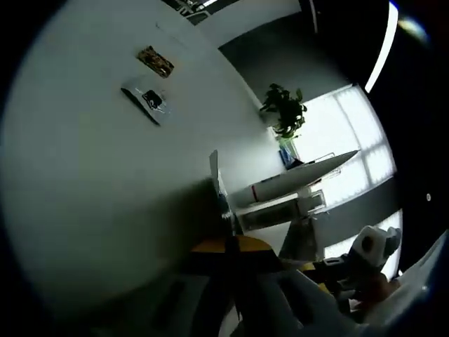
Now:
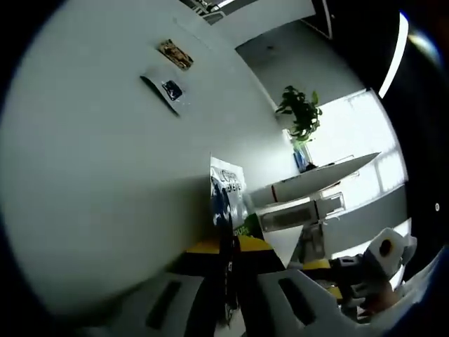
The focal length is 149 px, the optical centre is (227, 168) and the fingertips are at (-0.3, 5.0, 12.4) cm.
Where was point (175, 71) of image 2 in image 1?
[155, 79]
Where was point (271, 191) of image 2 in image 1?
[251, 191]
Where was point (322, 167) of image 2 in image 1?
[303, 165]
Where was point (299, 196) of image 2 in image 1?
[279, 195]
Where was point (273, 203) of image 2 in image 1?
[254, 202]
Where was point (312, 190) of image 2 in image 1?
[292, 189]
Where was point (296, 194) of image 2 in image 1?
[276, 193]
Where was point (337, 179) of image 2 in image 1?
[317, 177]
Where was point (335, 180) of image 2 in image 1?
[315, 178]
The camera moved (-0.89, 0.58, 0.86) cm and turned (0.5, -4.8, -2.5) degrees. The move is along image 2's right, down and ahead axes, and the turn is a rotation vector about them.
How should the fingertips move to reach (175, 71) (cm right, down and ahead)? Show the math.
In image 1: (155, 79)
Lens distortion: significant, but it mostly cancels in the depth
With the camera's turn undone = (155, 79) rotated by (-0.5, 4.8, 2.5) degrees = (174, 81)
Disparity in y = 81 - 71 = 10 px
Pixels from centre = 81 - 168 = -87 px
Depth = (focal length * move down - pixels from centre * move ahead) / disparity = (149 * 0.58 - (-87) * 0.86) / 10 = (86.42 - (-74.82)) / 10 = 161.24 / 10 = 16.1 cm
Right of the camera ≈ -7.1 cm
Down from the camera ≈ -13.1 cm
From the fingertips = (right, down, depth) - fingertips = (-7.1, -13.1, 16.1) - (-0.3, 5.0, 12.4) = (-6.8, -18.1, 3.7) cm
Between the fingers? no
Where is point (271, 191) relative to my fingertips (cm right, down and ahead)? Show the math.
In image 1: (251, 191)
Lens distortion: small
With the camera's turn undone = (251, 191) rotated by (-0.5, 4.8, 2.5) degrees = (263, 194)
Disparity in x = 263 - 271 = -8 px, too small to triangulate
Depth by eye ≈ 19.0 cm
Right of the camera ≈ 5.8 cm
Down from the camera ≈ 3.0 cm
From the fingertips = (right, down, depth) - fingertips = (5.8, 3.0, 19.0) - (-0.3, 5.0, 12.4) = (6.1, -2.0, 6.6) cm
Between the fingers? no
